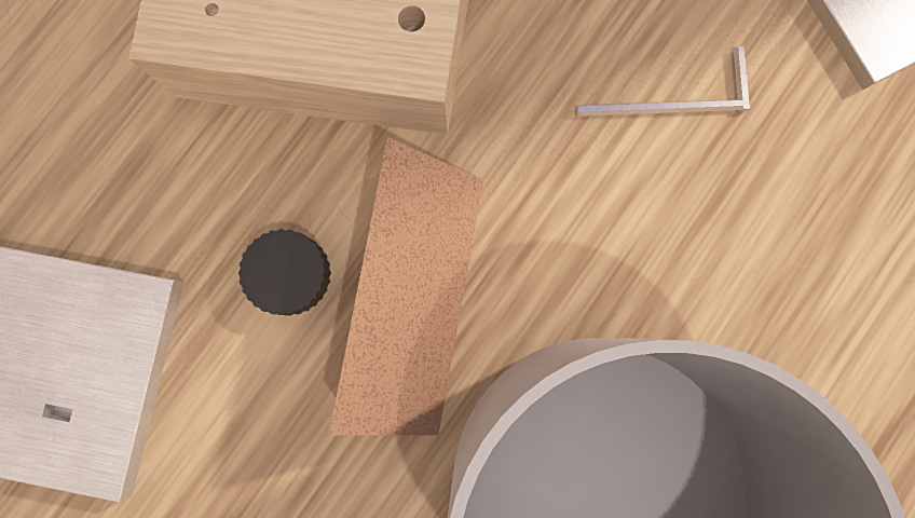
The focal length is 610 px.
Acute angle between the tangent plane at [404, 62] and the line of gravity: 90 deg
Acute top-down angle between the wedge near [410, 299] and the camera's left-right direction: 80 deg
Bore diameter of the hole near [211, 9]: 0.6cm
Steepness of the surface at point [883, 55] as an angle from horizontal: 0 deg
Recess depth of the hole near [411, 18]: 1.7cm
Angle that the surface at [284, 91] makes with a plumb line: 0 deg
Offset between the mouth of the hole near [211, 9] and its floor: 0.4cm
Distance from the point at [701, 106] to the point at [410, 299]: 15.6cm
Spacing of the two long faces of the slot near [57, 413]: 0.5cm
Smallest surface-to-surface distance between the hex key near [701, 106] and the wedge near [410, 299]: 5.1cm
